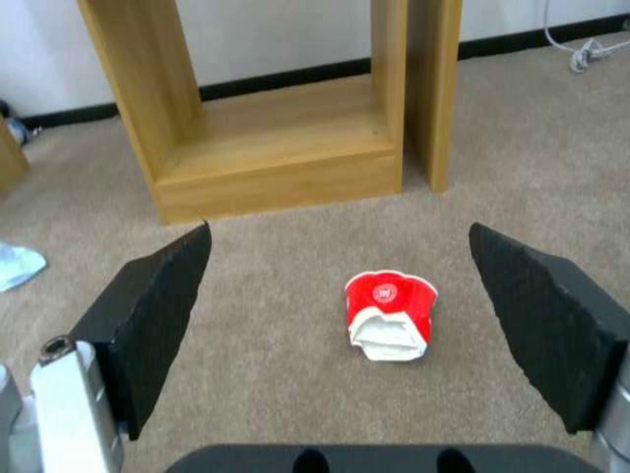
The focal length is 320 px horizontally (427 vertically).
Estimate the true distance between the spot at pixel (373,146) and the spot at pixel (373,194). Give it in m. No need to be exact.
approx. 0.08 m

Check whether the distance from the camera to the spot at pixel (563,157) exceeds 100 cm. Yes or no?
no

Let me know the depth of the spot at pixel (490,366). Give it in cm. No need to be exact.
approx. 46 cm

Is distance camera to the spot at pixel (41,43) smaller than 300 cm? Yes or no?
yes

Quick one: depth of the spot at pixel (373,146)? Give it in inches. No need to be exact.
approx. 28 in

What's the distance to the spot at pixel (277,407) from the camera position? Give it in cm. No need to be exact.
approx. 46 cm

